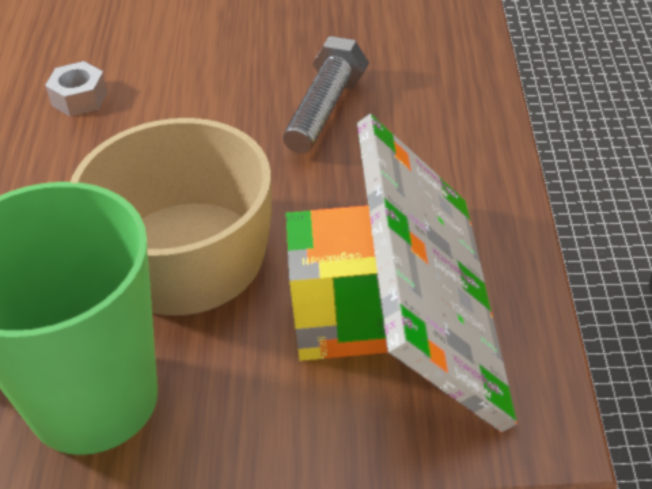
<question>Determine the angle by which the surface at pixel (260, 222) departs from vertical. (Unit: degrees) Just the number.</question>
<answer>5</answer>
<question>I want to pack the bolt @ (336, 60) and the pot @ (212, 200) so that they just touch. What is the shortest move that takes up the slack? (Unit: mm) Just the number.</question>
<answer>47</answer>
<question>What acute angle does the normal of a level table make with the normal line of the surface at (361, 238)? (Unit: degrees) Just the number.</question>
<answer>0</answer>
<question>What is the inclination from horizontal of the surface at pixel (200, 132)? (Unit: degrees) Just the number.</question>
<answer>88</answer>
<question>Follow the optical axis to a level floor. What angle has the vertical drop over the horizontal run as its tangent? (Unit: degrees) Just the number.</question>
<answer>46</answer>
